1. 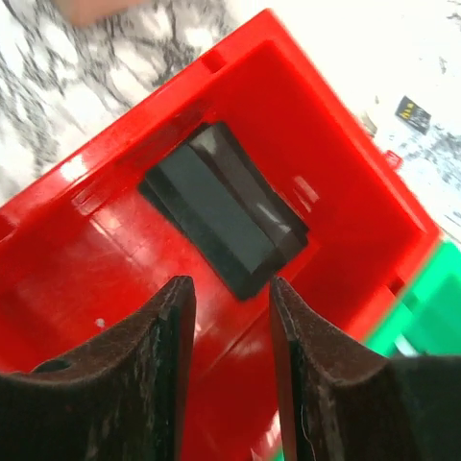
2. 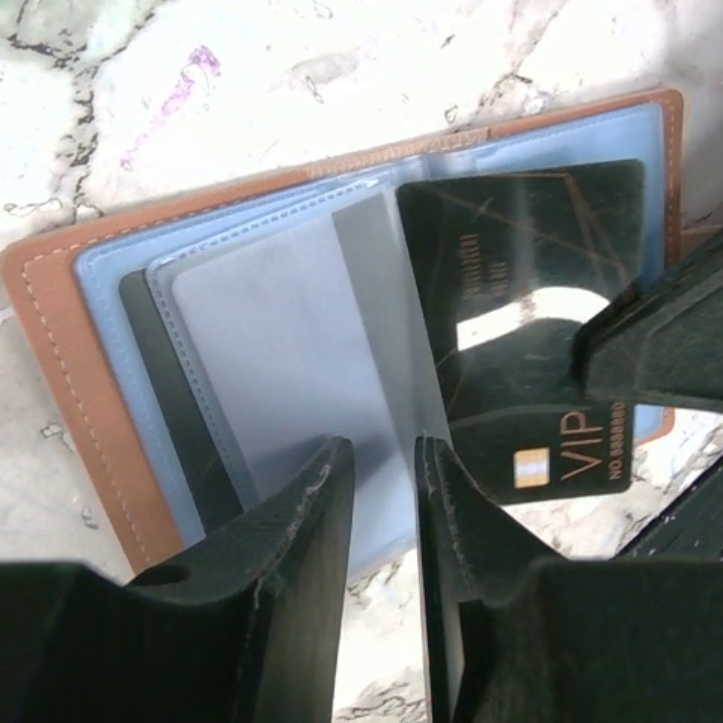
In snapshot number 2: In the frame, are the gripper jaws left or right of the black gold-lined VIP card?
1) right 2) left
2
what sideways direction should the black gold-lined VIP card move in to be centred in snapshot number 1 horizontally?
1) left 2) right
1
